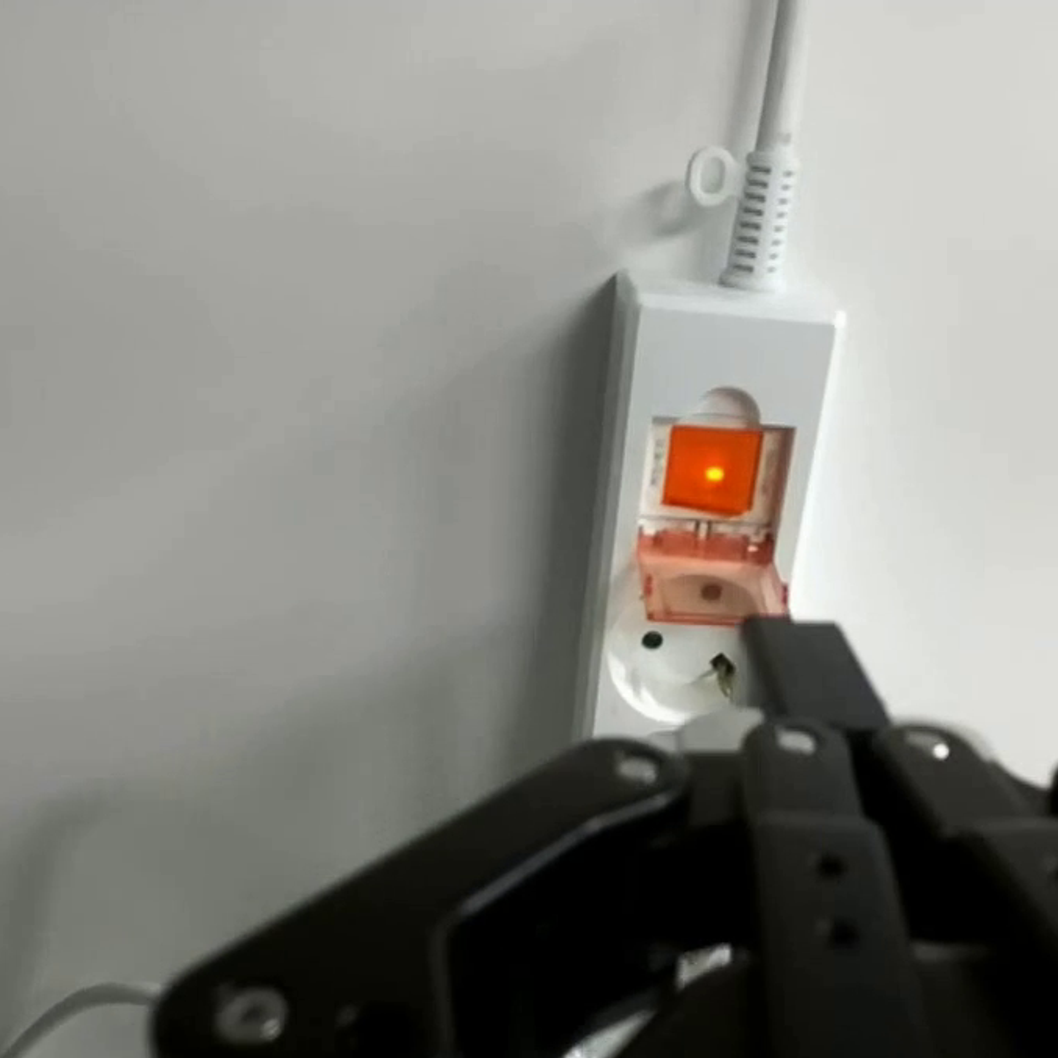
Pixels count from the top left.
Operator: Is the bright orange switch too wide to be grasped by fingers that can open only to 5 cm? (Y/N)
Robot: N
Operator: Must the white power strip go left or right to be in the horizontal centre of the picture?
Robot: left
